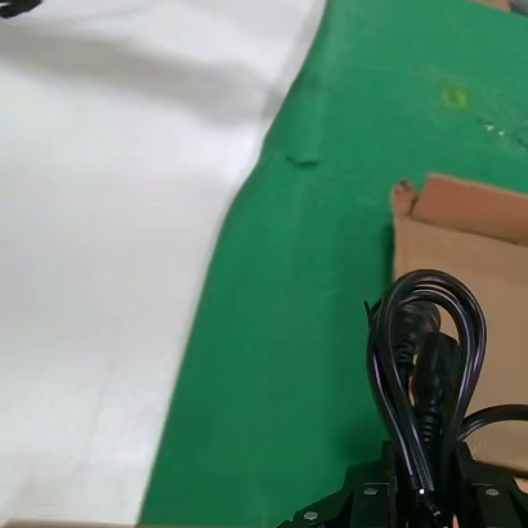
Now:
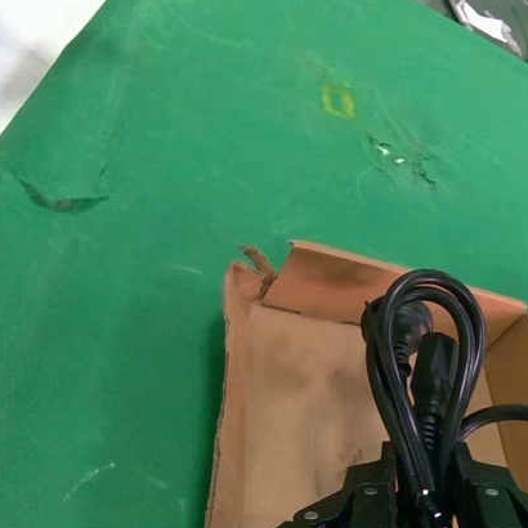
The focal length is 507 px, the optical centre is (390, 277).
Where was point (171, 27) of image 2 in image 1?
[343, 64]
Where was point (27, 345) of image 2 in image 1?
[295, 233]
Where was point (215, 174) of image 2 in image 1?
[378, 149]
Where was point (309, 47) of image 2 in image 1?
[431, 62]
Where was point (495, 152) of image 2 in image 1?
out of view
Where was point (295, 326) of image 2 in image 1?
[433, 232]
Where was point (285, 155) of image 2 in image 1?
[420, 135]
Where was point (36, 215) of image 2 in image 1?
[292, 171]
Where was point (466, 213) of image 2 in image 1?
out of view
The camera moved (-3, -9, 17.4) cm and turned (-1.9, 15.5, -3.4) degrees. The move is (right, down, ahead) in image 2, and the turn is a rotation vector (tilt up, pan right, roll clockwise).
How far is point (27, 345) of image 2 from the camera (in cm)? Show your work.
Same point in image 1: (295, 233)
Lens distortion: too large to triangulate
Estimated depth ≈ 22.2 cm
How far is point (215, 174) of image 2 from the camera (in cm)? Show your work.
Same point in image 1: (378, 149)
Lens distortion: small
With the camera's turn undone = (378, 149) rotated by (1.9, -15.5, 3.4) degrees = (244, 120)
Parallax in y = 120 − 174 = -54 px
Pixels from centre = 120 − 277 = -157 px
Depth = (focal length × move down − pixels from centre × move ahead) / parallax = (507 × (-9) − (-157) × 17.4) / (-54) = (-4563 − (-2731.8)) / (-54) = -1831.2 / (-54) = 33.9 cm
